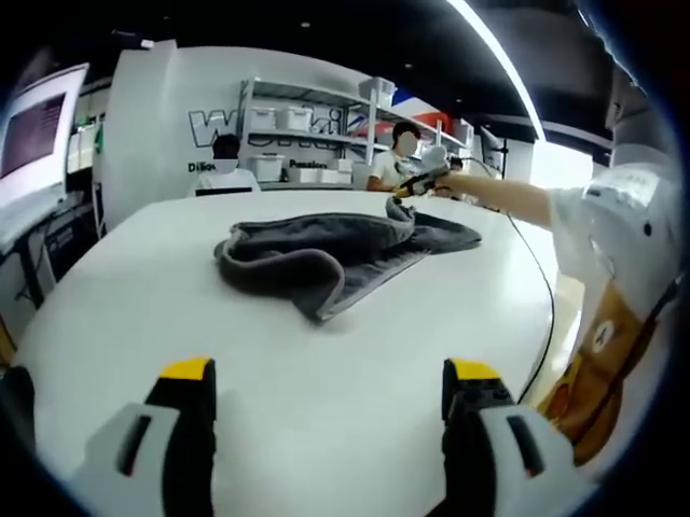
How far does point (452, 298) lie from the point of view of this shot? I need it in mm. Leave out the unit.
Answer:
266
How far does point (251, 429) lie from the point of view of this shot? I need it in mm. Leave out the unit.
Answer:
99
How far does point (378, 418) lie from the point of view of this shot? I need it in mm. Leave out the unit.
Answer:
117
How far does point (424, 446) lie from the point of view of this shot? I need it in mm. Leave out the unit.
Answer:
95
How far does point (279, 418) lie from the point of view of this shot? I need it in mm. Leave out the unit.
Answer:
110
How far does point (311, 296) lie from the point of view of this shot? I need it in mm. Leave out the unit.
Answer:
224
